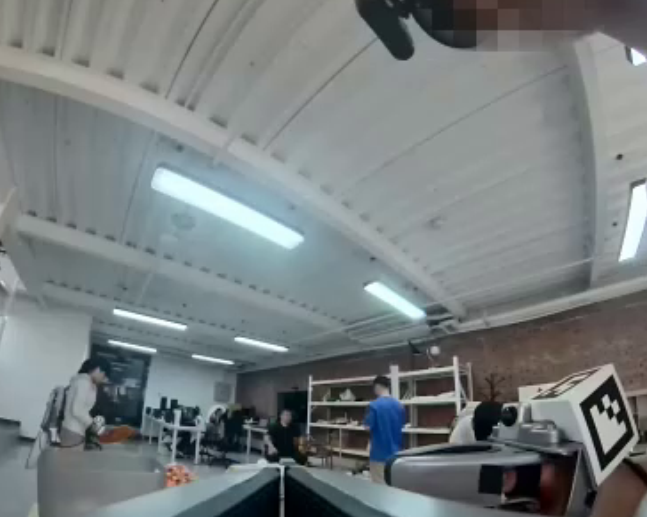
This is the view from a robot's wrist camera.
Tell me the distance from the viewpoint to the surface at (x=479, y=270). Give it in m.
approximately 3.418 m

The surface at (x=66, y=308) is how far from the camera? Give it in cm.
approximately 413.3 cm

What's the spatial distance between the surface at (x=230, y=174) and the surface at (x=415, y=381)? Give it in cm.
approximately 434.4 cm

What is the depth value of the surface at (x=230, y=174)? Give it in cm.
approximately 221.7 cm

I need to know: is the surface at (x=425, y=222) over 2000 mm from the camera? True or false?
true

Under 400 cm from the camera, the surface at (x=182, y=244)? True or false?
true

